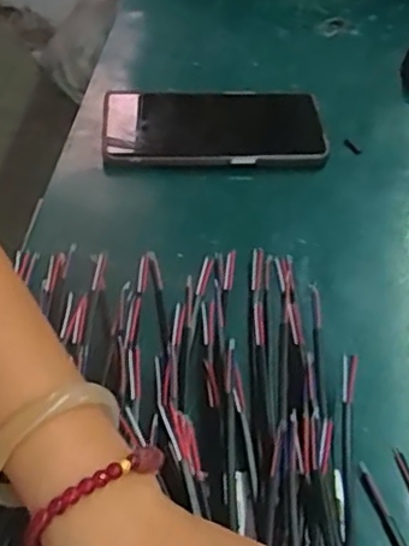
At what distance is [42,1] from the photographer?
1.668 meters

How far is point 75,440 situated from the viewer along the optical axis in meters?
0.273

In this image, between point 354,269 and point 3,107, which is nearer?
point 354,269

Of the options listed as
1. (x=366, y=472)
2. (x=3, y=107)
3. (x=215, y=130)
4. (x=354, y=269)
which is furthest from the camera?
(x=3, y=107)

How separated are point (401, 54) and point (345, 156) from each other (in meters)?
0.140

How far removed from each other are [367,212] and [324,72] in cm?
15.6

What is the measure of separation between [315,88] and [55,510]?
1.331 ft

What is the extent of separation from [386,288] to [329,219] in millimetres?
65

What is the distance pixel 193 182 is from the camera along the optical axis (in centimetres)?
49.2

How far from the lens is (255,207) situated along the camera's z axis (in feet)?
1.577

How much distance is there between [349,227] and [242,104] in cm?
13.6

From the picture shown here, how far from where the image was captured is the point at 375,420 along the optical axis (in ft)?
1.260

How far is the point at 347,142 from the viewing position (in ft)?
1.698

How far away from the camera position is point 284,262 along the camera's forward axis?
0.449 m

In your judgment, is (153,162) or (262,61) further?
(262,61)

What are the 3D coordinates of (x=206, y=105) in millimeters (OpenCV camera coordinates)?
(2, -129, 527)

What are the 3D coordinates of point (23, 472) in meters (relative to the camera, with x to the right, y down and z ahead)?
(-0.070, 0.077, 0.276)

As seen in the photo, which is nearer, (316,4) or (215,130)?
(215,130)

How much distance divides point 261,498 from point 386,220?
20.8cm

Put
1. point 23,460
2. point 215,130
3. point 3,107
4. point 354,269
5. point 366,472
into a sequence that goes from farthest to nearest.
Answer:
1. point 3,107
2. point 215,130
3. point 354,269
4. point 366,472
5. point 23,460

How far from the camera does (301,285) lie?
44.0 centimetres

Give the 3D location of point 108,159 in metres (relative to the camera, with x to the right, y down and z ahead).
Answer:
(-0.067, -0.081, 0.489)

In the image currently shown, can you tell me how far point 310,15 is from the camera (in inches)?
24.51
